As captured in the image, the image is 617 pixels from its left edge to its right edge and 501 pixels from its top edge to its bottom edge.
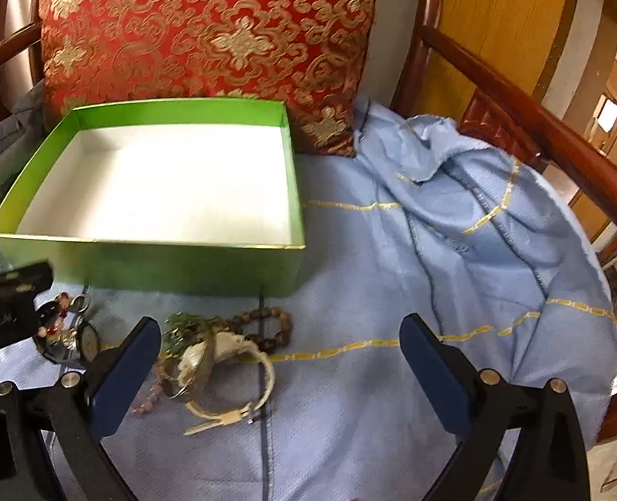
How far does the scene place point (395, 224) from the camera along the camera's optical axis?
0.994 ft

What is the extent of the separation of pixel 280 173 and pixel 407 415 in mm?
271

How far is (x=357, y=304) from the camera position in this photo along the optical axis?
0.801 ft

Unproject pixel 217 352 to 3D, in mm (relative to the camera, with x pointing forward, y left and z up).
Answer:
(168, 56, -66)

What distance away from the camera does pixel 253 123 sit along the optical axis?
31.1cm

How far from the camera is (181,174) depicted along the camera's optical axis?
295 millimetres

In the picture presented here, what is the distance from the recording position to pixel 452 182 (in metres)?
0.281

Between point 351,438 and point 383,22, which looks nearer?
point 351,438

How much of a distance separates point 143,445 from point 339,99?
1.293 feet

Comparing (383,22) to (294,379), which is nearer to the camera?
(294,379)

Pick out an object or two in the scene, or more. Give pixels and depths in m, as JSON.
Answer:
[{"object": "green box", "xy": [175, 266], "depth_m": 0.184}]

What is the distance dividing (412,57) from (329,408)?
1.648 feet

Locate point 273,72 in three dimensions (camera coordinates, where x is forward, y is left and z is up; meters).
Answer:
(0.260, 0.034, 0.190)

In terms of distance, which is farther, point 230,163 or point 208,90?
point 230,163

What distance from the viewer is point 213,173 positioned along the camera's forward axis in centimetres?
30.4

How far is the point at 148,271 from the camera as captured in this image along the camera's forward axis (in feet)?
0.611

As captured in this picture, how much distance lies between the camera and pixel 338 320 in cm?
23.3

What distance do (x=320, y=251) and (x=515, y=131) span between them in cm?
23.6
